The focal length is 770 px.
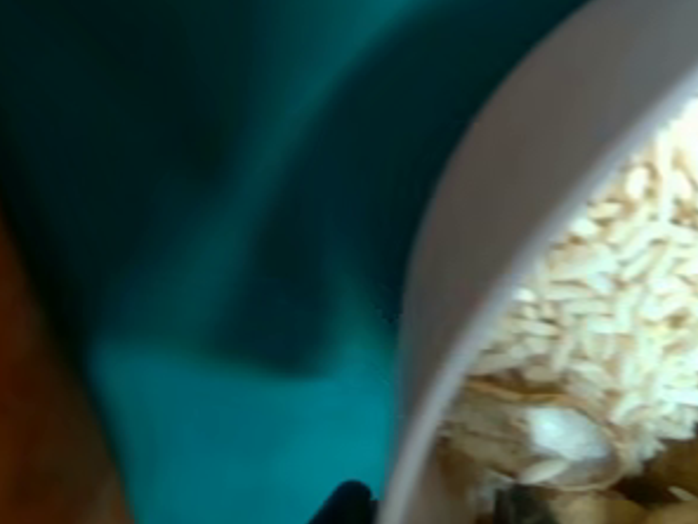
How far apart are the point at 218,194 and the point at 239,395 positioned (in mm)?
30

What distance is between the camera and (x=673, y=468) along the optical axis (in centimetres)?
10.2

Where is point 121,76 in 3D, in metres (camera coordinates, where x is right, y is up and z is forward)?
(-0.024, 0.020, 0.084)

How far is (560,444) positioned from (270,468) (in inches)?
1.67

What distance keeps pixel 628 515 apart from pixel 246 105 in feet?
0.243

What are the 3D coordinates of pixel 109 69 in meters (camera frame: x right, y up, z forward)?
(-0.025, 0.020, 0.084)

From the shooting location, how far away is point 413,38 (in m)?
0.086

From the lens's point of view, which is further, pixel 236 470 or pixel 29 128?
pixel 236 470

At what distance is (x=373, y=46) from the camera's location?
0.281 ft

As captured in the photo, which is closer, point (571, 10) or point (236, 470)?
point (571, 10)

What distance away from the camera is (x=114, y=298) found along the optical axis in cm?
9.7

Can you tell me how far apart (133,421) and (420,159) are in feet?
0.171

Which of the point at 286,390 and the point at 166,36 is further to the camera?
the point at 286,390

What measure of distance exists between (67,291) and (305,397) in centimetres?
3.4

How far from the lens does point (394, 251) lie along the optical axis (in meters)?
0.099

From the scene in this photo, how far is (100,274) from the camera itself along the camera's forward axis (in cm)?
9.5

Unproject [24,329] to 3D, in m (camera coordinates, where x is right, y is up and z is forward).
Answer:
(-0.032, -0.007, 0.082)

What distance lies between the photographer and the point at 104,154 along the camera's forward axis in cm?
8.8

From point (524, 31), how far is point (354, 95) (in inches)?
0.83

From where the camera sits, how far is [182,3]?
81 mm

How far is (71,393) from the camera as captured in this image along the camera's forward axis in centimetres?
8.9
